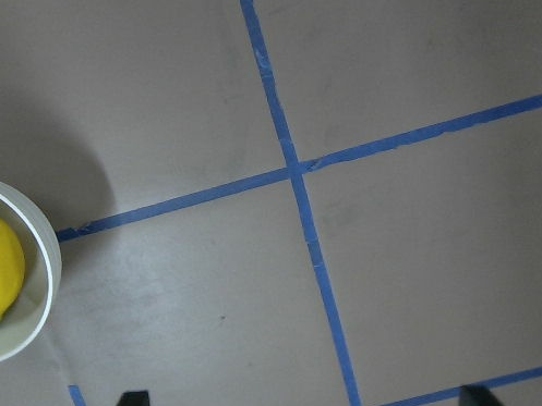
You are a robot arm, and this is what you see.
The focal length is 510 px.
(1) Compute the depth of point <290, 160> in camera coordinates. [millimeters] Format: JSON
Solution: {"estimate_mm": 409}
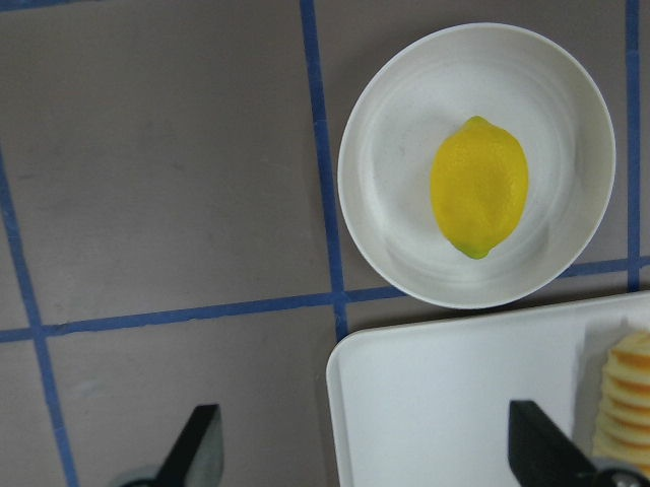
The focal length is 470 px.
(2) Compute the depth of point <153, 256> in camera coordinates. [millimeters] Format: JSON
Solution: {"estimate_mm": 361}
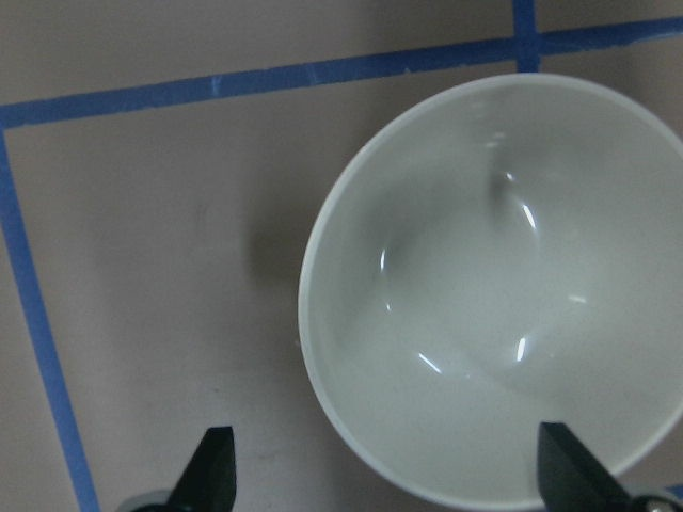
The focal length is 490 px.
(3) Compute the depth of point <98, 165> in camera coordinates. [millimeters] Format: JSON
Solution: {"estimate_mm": 191}
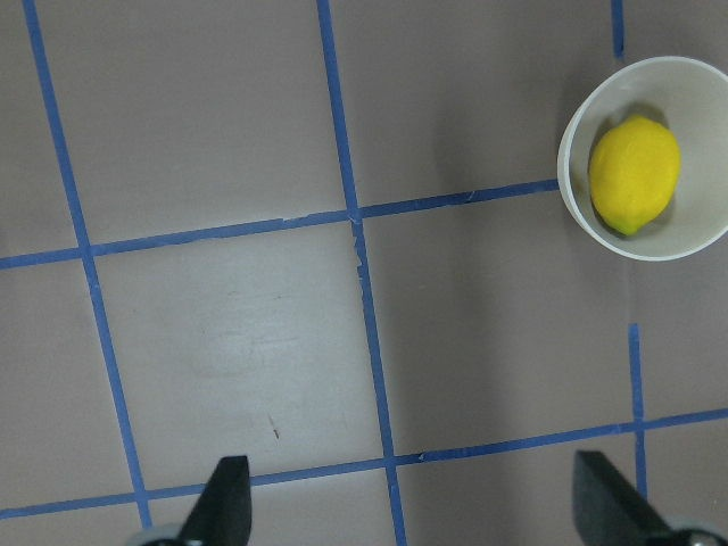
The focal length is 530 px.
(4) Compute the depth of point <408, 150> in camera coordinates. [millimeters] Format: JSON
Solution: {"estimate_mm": 457}
